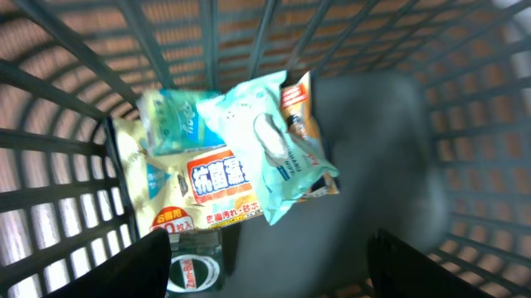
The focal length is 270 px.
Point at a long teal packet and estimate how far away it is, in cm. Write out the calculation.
Position in the image: (284, 165)
Edges: (238, 85), (305, 191)
Size in pixels = sqrt((305 - 238)^2 + (191 - 85)^2) = 125 px
Physical size: about 11.0 cm
Distance from the camera = focal length * physical size / size in pixels = 270 * 11.0 / 125 = 23.8 cm
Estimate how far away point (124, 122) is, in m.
0.229
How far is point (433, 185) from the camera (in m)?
0.336
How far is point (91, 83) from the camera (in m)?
0.176
